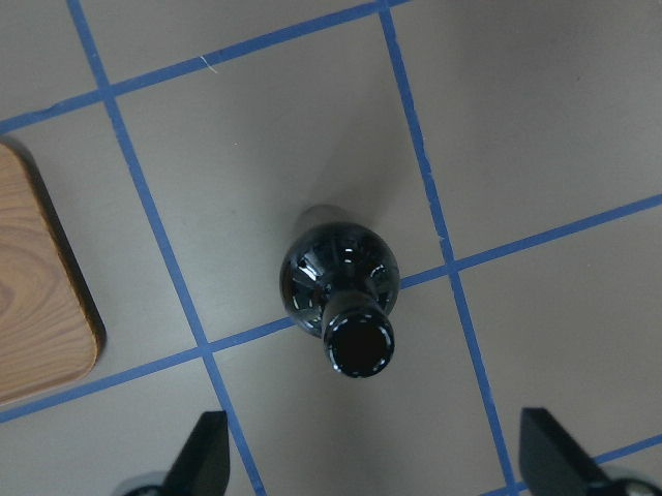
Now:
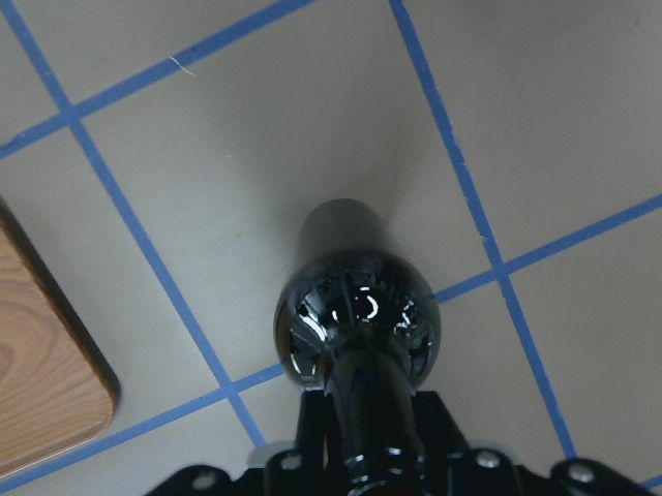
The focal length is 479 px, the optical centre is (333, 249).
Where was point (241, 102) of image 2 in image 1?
[251, 100]
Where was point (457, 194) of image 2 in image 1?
[421, 199]
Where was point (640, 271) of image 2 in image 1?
[566, 282]
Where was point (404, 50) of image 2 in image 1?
[389, 76]
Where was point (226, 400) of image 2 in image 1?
[200, 358]
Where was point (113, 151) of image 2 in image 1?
[137, 126]
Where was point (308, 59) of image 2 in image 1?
[311, 73]
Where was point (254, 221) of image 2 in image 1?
[249, 201]
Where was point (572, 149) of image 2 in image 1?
[517, 173]
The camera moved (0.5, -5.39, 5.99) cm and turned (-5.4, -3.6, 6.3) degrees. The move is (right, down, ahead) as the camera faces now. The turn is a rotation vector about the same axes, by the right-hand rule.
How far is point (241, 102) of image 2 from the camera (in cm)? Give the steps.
In image 1: (251, 100)
Lens distortion: small
Corrected for the turn = (251, 100) rotated by (5.4, 3.6, -6.3) degrees = (261, 59)
Shift in y = 59 - 102 = -43 px
Pixels from centre = 59 - 249 = -190 px
Depth = (focal length × move down - pixels from centre × move ahead) / shift = (479 × (-5.39) - (-190) × 5.99) / (-43) = (-2581.81 - (-1138.1)) / (-43) = -1443.71 / (-43) = 33.6 cm
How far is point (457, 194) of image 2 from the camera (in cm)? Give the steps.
In image 1: (421, 199)
Lens distortion: small
Corrected for the turn = (421, 199) rotated by (5.4, 3.6, -6.3) degrees = (445, 140)
Shift in y = 140 - 194 = -54 px
Pixels from centre = 140 - 249 = -109 px
Depth = (focal length × move down - pixels from centre × move ahead) / shift = (479 × (-5.39) - (-109) × 5.99) / (-54) = (-2581.81 - (-652.91)) / (-54) = -1928.9 / (-54) = 35.7 cm
